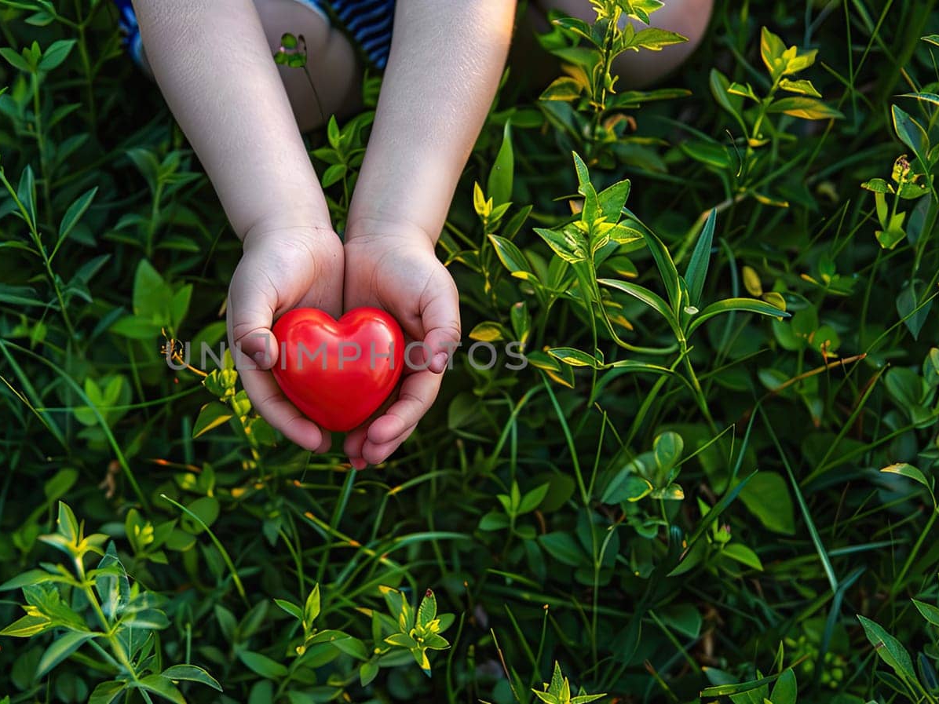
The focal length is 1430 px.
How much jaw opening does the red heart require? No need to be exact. 7 cm
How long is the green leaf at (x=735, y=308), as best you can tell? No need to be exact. 5 cm
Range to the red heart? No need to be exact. 76 cm
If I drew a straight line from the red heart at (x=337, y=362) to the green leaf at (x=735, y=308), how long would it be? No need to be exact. 21 cm
